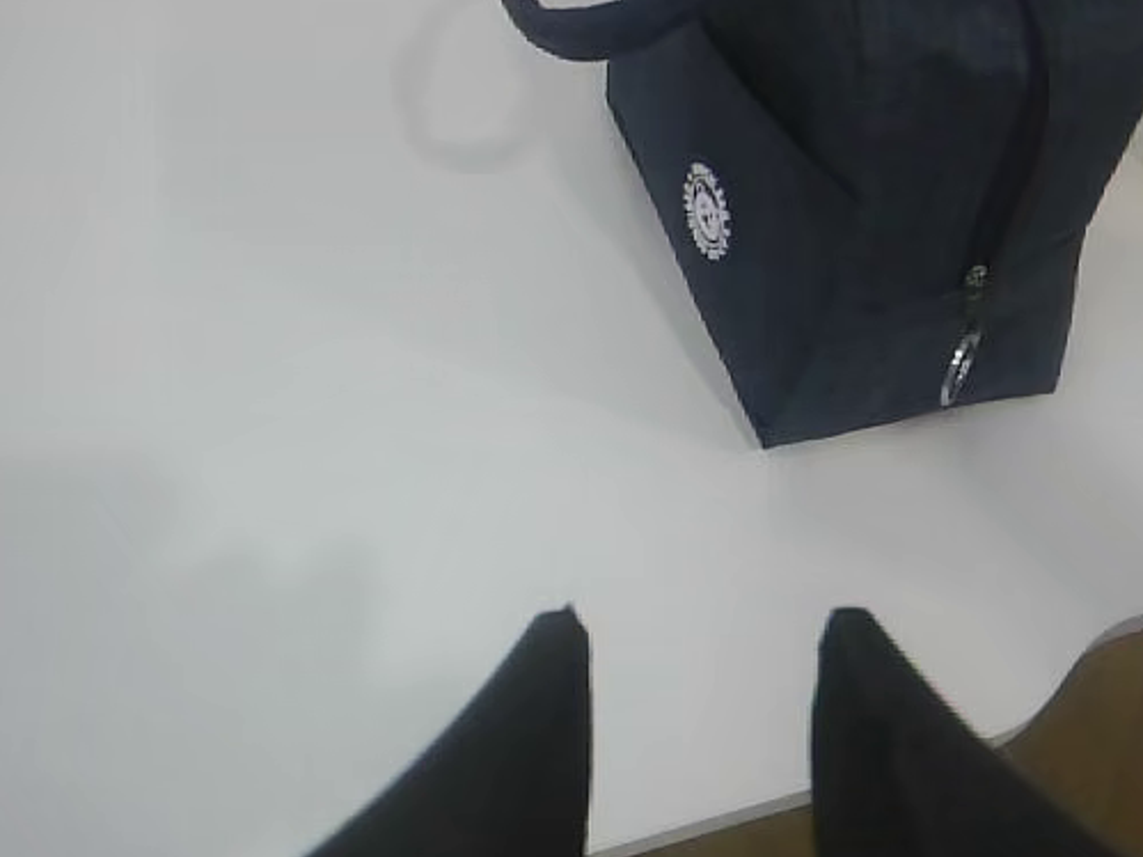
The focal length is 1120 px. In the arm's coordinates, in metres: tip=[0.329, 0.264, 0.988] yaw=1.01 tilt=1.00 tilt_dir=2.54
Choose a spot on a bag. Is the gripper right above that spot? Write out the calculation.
Bag: at (878, 85)
Going straight down, the gripper lands: below the image
Error right in the image ≈ 0.056 m
Error up in the image ≈ 0.211 m
Image right, in the arm's axes = (cos(yaw), sin(yaw)) = (cos(1.01), sin(1.01)) = (0.532, 0.847)
Image up, in the arm's axes = (-sin(yaw), cos(yaw)) = (-0.847, 0.532)
Move = error right * image right + error up * image up = 0.056 * (0.532, 0.847) + 0.211 * (-0.847, 0.532) = (-0.149, 0.160) m
Target = tip + move = (0.329, 0.264) + (-0.149, 0.160) = (0.180, 0.424) m
Length of the move = sqrt((-0.149)^2 + 0.160^2) = 0.219 m
Lined up (within 0.02 m)? 0.219 >= 0.02, so no
